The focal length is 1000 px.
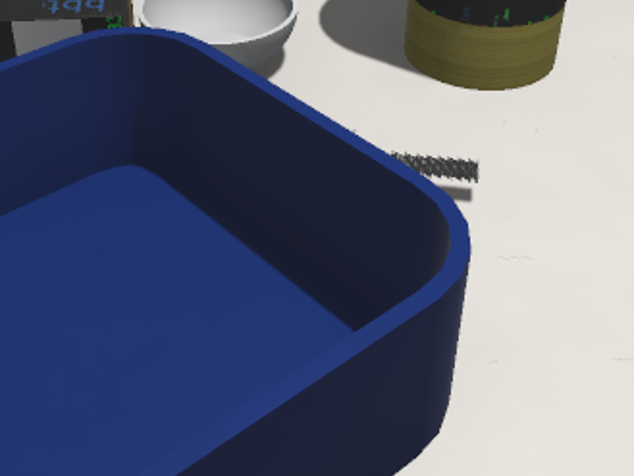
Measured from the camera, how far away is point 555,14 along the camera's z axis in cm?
54.4

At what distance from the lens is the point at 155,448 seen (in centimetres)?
36.2

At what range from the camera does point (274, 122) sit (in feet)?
1.357

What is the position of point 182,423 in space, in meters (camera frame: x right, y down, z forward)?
(-0.050, 0.067, 0.371)

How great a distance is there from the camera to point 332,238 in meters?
0.418

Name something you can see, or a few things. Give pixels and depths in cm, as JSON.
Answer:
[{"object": "bowl", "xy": [224, 12], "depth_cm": 59.7}]

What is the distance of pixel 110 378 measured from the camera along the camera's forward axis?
0.386 meters

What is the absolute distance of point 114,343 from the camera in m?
0.399

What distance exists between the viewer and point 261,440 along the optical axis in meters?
0.286

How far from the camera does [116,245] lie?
1.458 ft
